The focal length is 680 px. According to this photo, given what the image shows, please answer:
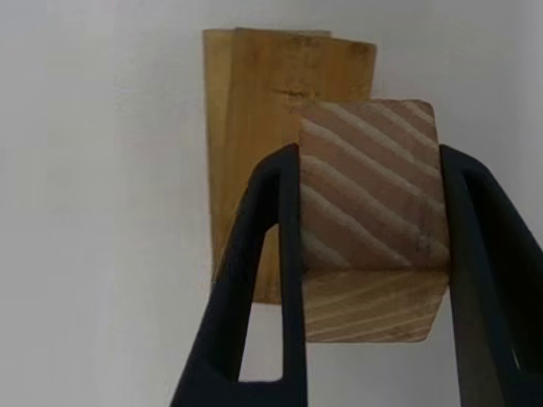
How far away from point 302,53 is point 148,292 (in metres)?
0.087

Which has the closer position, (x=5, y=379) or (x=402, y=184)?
(x=402, y=184)

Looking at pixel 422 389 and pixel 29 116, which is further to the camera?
pixel 422 389

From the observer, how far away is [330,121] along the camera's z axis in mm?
118

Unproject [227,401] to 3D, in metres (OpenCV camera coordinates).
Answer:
(-0.005, 0.023, 0.078)

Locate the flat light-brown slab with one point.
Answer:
(258,126)

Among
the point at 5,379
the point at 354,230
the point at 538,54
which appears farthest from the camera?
the point at 5,379

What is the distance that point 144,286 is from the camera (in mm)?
193

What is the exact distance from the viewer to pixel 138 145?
0.182m

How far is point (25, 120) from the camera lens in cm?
18.0

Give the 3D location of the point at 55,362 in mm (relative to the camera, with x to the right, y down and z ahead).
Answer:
(-61, 46, 199)

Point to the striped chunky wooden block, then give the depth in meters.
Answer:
[370, 216], 0.111 meters

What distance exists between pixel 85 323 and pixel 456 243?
0.126m

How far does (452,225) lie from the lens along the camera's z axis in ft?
0.353

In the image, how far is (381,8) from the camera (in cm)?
17.4

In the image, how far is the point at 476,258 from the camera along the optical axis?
0.094 meters

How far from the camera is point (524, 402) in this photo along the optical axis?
0.241ft

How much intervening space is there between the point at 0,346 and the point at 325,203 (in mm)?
127

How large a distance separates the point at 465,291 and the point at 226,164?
0.071 metres
